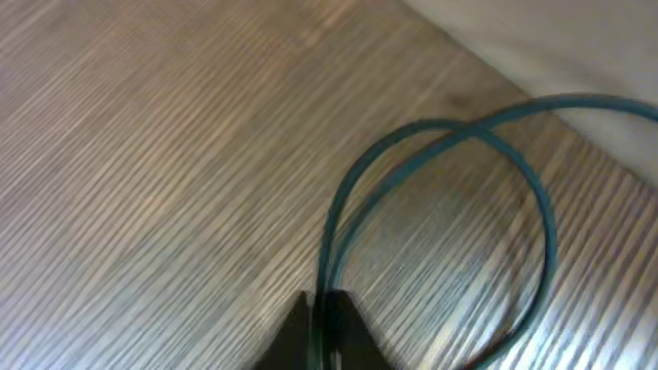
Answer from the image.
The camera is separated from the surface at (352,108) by 153 millimeters.
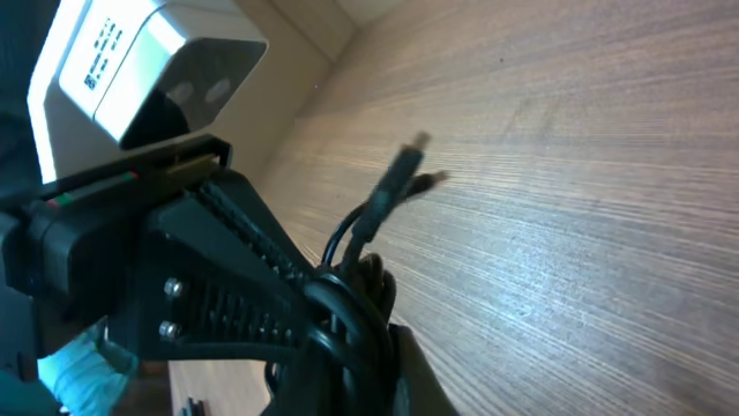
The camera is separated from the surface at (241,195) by 143 millimeters.
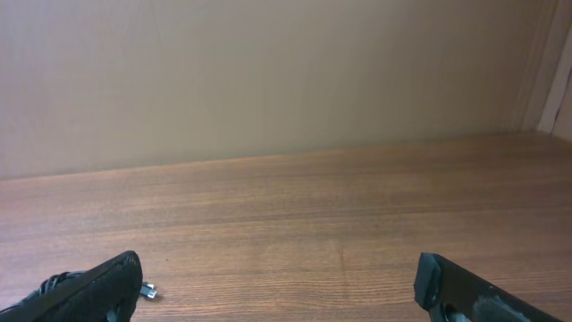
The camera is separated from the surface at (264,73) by 570 millimeters.
